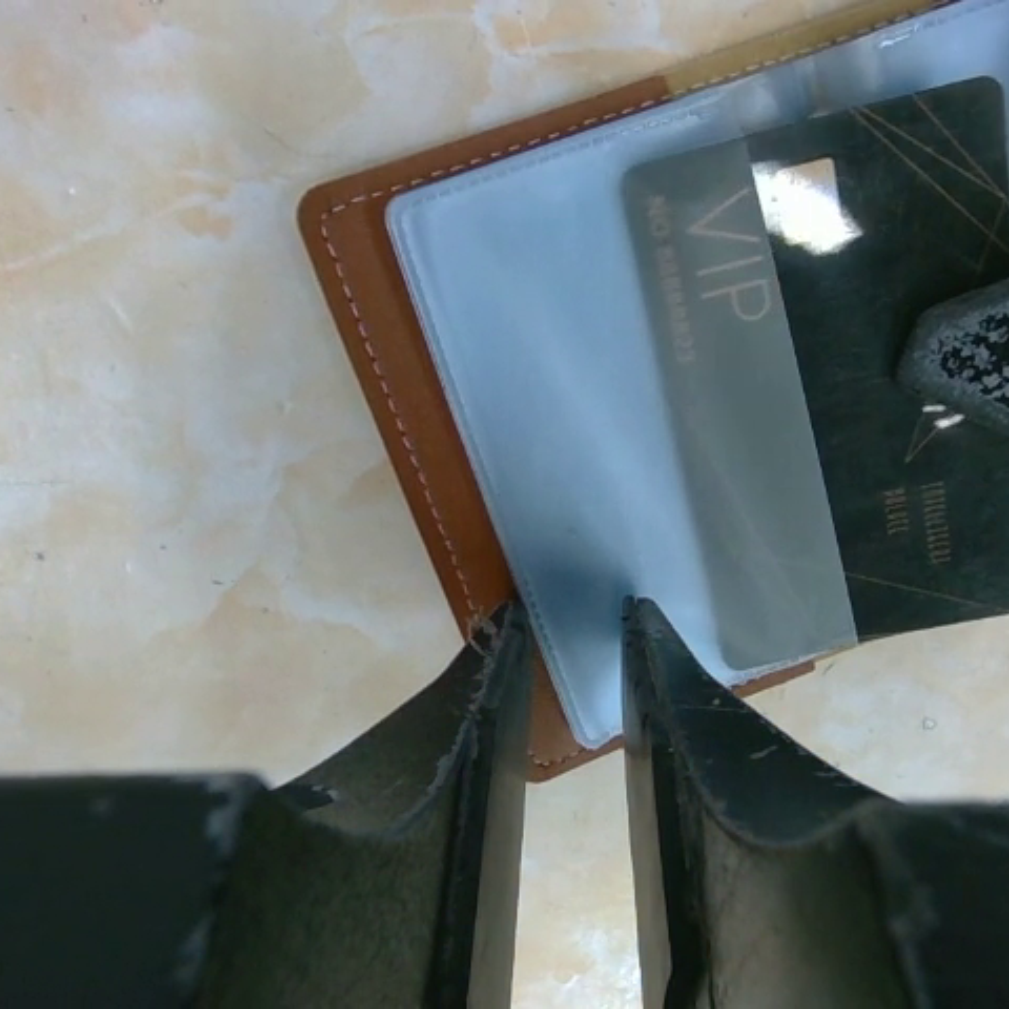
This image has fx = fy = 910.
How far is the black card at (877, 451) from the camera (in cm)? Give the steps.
Actual size ≈ 8.7 cm
Edge pixels: (807, 122), (915, 629)
Apparent size = √((915 − 807)² + (629 − 122)²) = 518 px
Depth = focal length × actual size ÷ apparent size = 910 × 8.7 ÷ 518 = 15.3 cm
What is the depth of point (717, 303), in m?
0.142
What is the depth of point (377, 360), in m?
0.138
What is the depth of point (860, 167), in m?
0.137
